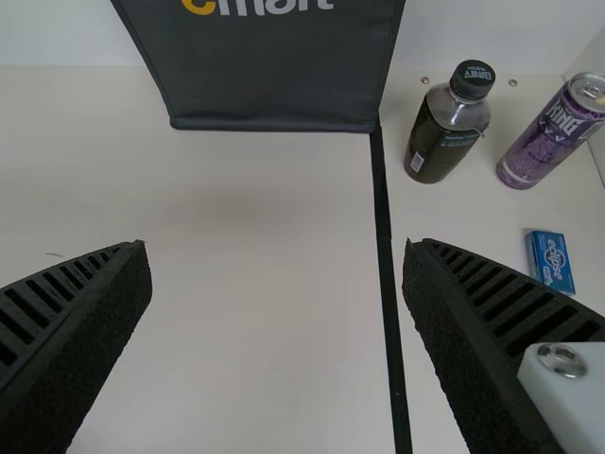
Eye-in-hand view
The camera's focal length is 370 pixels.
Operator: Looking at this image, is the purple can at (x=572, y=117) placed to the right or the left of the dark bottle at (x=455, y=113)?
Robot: Right
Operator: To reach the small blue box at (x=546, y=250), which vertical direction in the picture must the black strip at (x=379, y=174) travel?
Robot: Down
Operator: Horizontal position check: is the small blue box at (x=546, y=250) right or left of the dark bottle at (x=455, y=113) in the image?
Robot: Right
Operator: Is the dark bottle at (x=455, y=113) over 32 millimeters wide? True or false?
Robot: True
